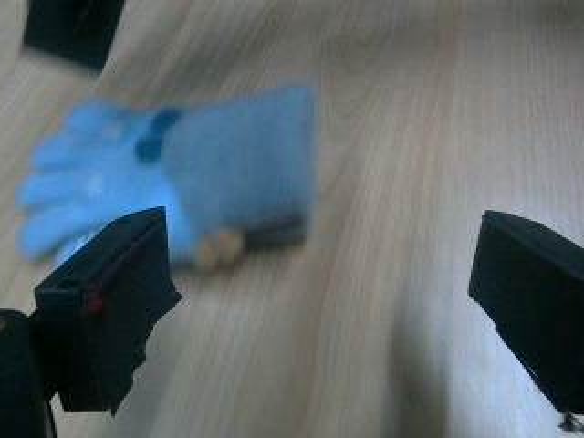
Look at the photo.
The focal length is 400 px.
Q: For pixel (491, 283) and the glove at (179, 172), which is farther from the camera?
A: It's the glove at (179, 172).
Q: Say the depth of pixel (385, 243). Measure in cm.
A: Somewhere near 14.8cm.
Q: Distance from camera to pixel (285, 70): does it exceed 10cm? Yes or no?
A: Yes
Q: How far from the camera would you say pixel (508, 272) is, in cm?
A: The depth is 8.7cm.
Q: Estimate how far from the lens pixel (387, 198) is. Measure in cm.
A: Close to 15.8cm.
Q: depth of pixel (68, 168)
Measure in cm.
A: That's 17.6cm.
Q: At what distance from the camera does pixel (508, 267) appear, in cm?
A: Somewhere near 8.6cm.
